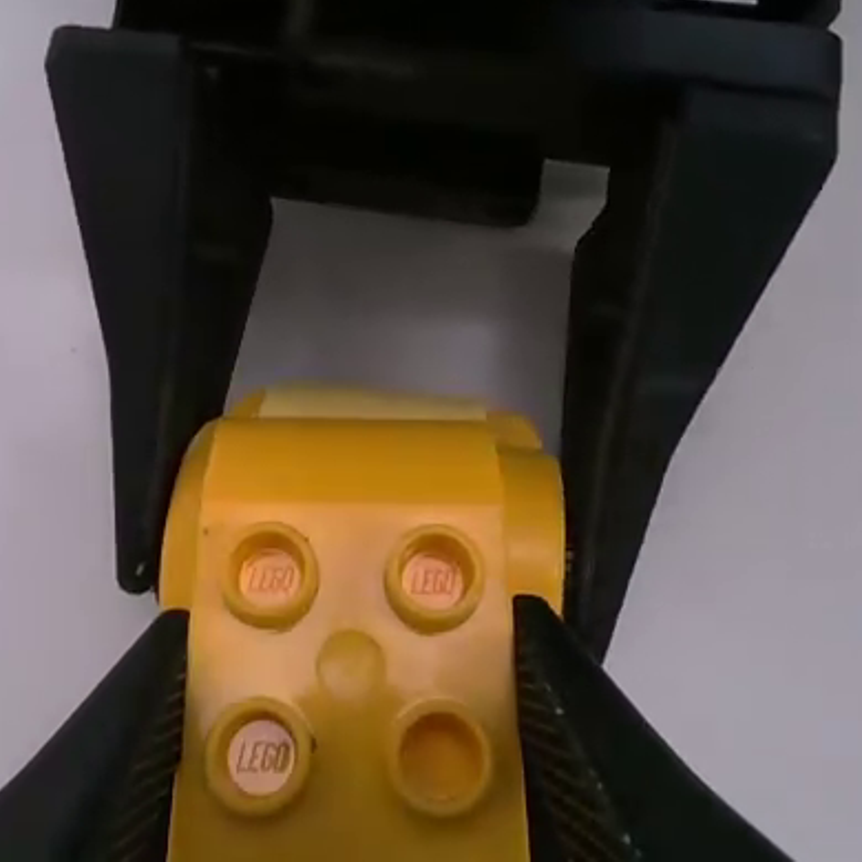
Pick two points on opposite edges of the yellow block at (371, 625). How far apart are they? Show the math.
True span ≈ 3.2 cm
Endpoints: (191, 625), (511, 625)
Apparent span = 511 - 191 = 320 px
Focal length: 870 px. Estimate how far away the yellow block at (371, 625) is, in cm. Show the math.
Depth = focal length · true span / apparent span = 870 · 3.2 / 320 = 8.7 cm
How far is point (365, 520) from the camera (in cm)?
9.0
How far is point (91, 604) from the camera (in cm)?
14.3
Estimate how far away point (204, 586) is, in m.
0.087
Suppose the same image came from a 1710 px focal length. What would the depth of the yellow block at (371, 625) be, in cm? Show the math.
Depth = focal length · true span / apparent span = 1710 · 3.2 / 320 = 17.1 cm
